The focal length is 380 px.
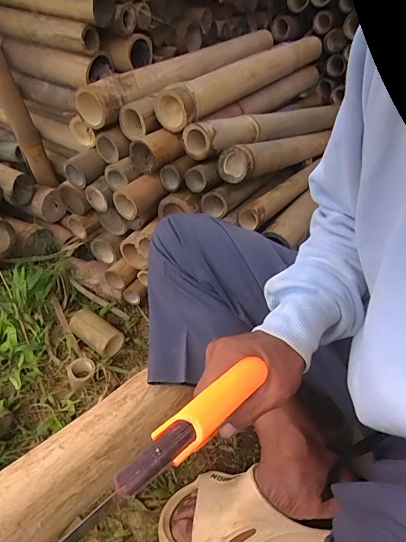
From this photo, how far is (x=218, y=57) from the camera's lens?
2.735 feet

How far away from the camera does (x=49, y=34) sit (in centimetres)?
68.6

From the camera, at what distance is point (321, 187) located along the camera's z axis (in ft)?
1.327

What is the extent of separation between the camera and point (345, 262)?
0.381 meters

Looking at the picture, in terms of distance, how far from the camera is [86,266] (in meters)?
0.830

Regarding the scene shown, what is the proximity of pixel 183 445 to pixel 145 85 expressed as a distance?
1.979 ft

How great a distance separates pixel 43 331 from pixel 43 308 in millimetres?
66

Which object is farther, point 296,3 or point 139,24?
point 296,3

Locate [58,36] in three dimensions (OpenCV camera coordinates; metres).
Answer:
(-0.262, -0.424, 0.680)

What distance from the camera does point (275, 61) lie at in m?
0.814

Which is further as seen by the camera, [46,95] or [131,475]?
[46,95]

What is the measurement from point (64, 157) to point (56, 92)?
22.2cm

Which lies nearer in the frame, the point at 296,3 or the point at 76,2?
the point at 76,2

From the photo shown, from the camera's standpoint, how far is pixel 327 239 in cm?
40.5

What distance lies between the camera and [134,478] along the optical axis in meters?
0.270

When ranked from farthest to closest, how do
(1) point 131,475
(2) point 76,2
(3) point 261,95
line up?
(3) point 261,95, (2) point 76,2, (1) point 131,475

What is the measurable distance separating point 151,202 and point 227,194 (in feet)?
0.430

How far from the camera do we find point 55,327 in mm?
752

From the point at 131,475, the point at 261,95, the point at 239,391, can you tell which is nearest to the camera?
the point at 131,475

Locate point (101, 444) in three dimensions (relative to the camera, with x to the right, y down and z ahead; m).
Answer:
(-0.117, 0.201, 0.436)

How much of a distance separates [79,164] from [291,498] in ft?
2.015

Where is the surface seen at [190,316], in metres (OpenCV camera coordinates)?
(-0.017, 0.062, 0.511)

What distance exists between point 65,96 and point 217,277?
0.579m
